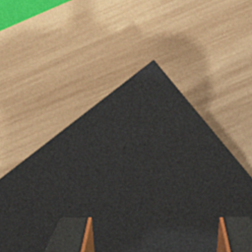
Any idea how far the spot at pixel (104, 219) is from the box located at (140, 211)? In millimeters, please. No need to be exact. approx. 16 mm
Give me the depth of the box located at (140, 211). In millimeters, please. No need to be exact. approx. 174 mm
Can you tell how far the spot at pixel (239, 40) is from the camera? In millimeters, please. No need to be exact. approx. 269 mm
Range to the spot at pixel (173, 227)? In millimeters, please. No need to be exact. approx. 170 mm
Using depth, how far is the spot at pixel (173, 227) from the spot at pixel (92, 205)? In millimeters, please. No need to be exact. approx. 37 mm
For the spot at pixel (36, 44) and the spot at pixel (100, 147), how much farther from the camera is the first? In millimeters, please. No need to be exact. approx. 122 mm
